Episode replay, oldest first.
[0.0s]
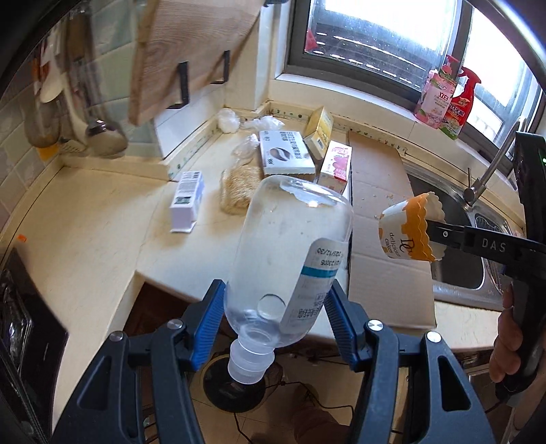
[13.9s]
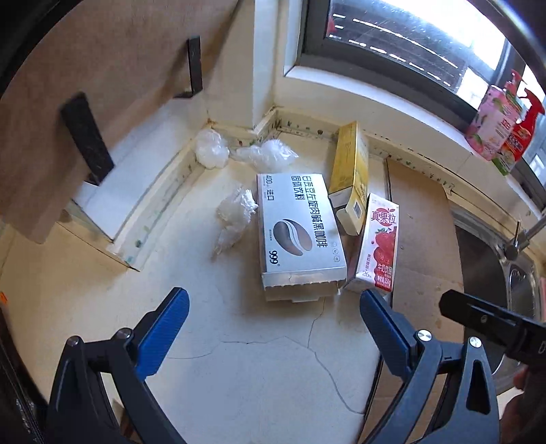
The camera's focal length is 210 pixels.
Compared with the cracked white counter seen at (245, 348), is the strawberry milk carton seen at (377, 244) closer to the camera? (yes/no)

no

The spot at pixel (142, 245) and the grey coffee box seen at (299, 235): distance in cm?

As the crow flies, the spot at pixel (142, 245) to the grey coffee box seen at (299, 235) is 20.6 cm.

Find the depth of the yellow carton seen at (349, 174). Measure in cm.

The range from the camera to the yellow carton seen at (349, 174) is 25.1 cm.

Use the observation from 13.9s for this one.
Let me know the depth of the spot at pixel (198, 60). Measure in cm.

The distance between the lens and the spot at pixel (198, 60) is 16.1 cm.

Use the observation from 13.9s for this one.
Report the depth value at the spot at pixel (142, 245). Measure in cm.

From the lens, the spot at pixel (142, 245) is about 24.6 cm away.

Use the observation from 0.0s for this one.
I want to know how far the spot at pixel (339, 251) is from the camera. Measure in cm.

Along the camera's viewing axis, the spot at pixel (339, 251) is 9.3 cm out.

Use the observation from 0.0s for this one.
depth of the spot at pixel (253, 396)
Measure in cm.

The depth at the spot at pixel (253, 396) is 58.8 cm.

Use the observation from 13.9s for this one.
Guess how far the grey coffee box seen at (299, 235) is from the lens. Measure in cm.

Relative to the camera, the grey coffee box seen at (299, 235) sits at a depth of 23.2 cm.

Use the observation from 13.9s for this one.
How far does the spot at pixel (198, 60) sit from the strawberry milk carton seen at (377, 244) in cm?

The 3D distance between the strawberry milk carton seen at (377, 244) and the spot at pixel (198, 60) comes to 29.6 cm.

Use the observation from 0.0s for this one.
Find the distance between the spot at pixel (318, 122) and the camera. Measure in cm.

Seen from the camera, the spot at pixel (318, 122) lies at a depth of 41.6 cm.

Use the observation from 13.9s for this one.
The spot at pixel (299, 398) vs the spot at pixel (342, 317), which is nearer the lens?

Comparing the spot at pixel (299, 398) with the spot at pixel (342, 317), the nearer to the camera is the spot at pixel (299, 398).

